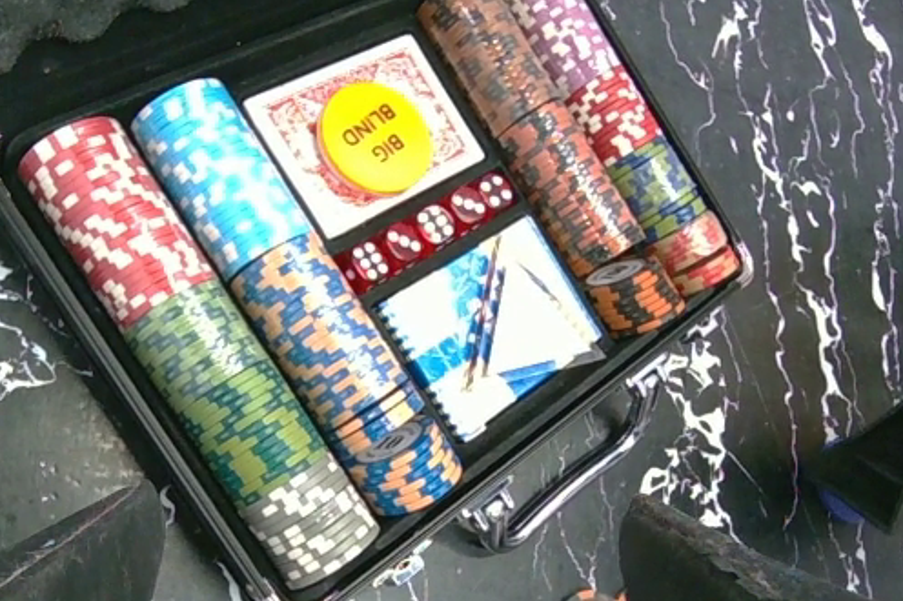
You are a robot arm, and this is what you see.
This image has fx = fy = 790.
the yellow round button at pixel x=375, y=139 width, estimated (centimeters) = 5
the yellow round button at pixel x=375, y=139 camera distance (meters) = 0.32
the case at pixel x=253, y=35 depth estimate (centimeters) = 31
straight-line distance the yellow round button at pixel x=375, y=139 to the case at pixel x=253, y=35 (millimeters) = 62
